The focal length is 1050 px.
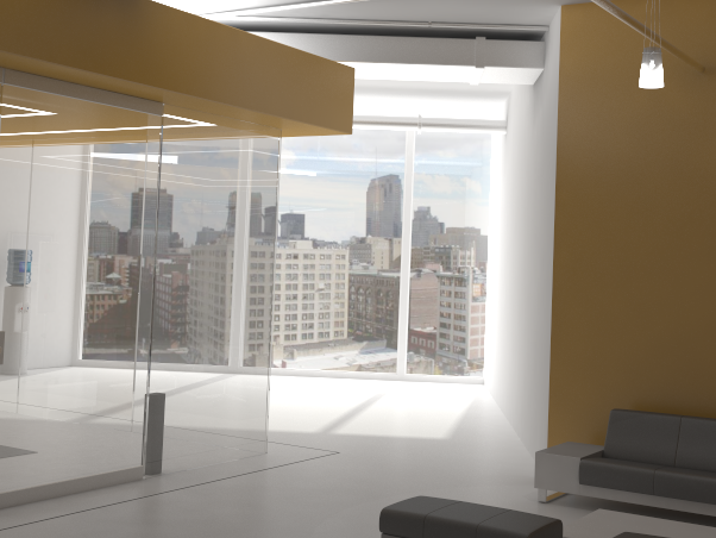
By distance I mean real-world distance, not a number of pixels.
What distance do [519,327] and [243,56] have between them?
5.23 m

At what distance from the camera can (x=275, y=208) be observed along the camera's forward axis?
10708 mm

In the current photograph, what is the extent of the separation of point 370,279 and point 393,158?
6.92 ft

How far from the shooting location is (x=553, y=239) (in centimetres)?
1001

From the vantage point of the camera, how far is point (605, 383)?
971cm

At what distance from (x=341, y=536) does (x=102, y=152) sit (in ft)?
12.0

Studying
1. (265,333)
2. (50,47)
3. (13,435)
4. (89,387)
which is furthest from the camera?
(265,333)

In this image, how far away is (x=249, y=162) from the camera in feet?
33.9

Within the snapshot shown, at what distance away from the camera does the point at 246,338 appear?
34.1 feet

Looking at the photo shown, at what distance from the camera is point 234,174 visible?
10148mm

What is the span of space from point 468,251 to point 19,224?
11.0 m

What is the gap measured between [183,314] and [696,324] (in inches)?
180

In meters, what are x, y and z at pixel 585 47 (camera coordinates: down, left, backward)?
(-2.10, -2.16, -9.86)

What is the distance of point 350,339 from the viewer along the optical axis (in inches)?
716

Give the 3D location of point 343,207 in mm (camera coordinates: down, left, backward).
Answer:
(-1060, 256, -18186)

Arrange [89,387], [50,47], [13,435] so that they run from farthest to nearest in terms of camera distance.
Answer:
[89,387] > [13,435] > [50,47]

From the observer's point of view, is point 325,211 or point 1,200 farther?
point 325,211

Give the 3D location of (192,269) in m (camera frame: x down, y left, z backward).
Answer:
(0.00, 1.52, -9.69)

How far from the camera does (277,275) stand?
18244mm

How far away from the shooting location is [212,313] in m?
9.95

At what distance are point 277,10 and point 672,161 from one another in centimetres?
412

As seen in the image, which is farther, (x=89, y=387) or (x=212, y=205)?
(x=212, y=205)

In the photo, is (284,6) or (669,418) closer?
(669,418)
